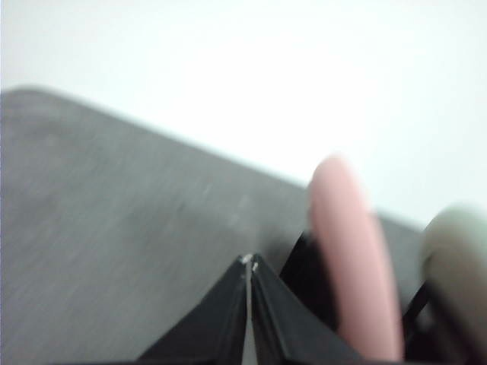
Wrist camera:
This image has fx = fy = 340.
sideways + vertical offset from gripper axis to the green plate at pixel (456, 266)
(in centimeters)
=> right 18.5 centimeters; down 10.9 centimeters
